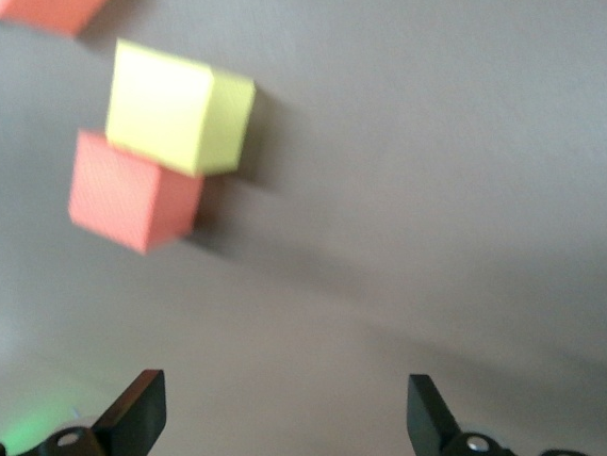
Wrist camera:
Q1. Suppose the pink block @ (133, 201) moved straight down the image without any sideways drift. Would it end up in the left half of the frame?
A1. yes

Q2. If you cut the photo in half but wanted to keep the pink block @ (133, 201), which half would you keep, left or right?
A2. left

